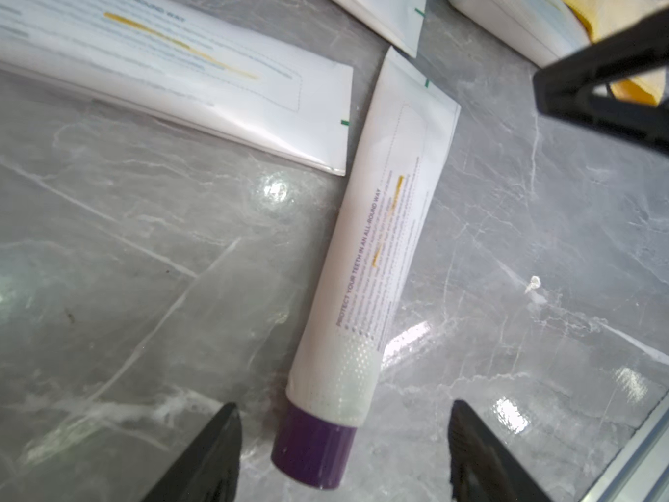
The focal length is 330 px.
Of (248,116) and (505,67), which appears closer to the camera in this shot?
(248,116)

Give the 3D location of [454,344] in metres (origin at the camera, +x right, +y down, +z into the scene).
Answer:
(0.061, 0.044, 0.167)

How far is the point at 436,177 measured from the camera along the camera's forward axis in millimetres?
157

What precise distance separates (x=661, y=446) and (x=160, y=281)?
1.098ft

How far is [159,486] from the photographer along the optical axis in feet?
0.227

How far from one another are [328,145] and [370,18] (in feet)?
0.209

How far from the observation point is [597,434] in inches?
8.06

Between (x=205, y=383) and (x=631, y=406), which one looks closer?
(x=205, y=383)

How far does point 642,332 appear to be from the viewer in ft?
0.747

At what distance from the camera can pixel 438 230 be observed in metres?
0.167

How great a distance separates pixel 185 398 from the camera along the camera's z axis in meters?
0.123

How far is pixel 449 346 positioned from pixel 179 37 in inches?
6.52

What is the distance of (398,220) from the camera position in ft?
0.456

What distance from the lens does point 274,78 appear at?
12.4 centimetres

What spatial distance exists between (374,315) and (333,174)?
62mm

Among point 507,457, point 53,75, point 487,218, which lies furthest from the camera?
point 487,218

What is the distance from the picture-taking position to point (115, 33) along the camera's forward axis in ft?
0.320

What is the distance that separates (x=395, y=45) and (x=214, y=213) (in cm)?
11.8

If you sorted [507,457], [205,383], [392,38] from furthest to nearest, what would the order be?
[392,38], [205,383], [507,457]

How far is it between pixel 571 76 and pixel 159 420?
6.69 inches

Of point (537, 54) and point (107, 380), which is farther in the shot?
point (537, 54)

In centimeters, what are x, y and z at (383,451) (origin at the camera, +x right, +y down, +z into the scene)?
(2.2, 8.3, 15.1)

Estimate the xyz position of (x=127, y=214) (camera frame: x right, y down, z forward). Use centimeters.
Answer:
(-7.2, -1.2, 11.8)
